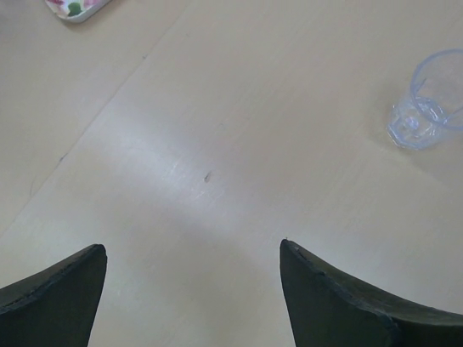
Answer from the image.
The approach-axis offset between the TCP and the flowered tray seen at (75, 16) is 31.8cm.
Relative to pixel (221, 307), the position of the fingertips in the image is higher.
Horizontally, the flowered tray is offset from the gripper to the left.
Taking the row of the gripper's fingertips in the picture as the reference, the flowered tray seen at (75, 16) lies above it.
